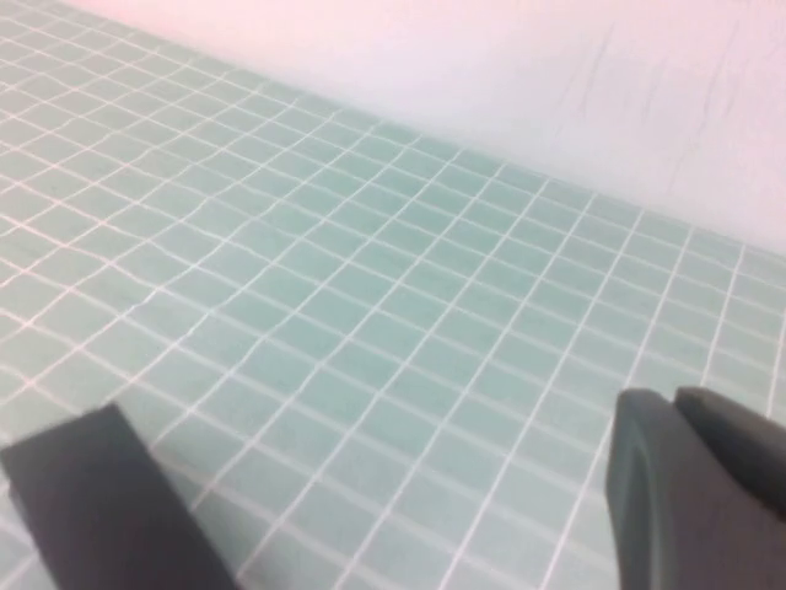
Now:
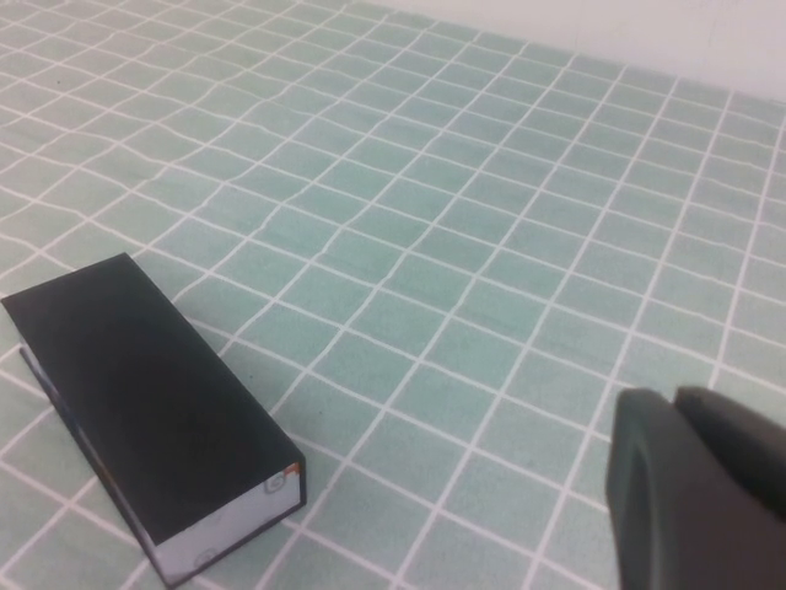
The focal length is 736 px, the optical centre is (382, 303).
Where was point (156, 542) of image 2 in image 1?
out of view
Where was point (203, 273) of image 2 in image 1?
[184, 410]
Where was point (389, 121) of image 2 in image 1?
[371, 247]
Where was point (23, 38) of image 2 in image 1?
[22, 136]
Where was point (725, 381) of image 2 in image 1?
hidden
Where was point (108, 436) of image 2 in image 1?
out of view
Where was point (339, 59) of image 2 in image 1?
[325, 174]
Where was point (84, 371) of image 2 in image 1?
[70, 539]
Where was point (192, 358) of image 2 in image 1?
[171, 525]
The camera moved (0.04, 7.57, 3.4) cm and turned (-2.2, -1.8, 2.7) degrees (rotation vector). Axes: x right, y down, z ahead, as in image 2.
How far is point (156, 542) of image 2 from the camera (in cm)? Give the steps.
Match in image 1: out of view, so can't triangulate
Depth by eye ≈ 27.3 cm
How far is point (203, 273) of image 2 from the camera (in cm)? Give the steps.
Match in image 1: (184, 410)
Lens distortion: small
Corrected for the turn = (184, 410) rotated by (2.2, 1.8, -2.7) degrees = (214, 389)
Shift in y = 389 - 273 = 116 px
Pixels from centre = 389 - 303 = 86 px
Depth = (focal length × move down - pixels from centre × move ahead) / shift = (736 × 7.57 - 86 × 3.4) / 116 = (5571.52 - 292.4) / 116 = 5279.12 / 116 = 45.5 cm
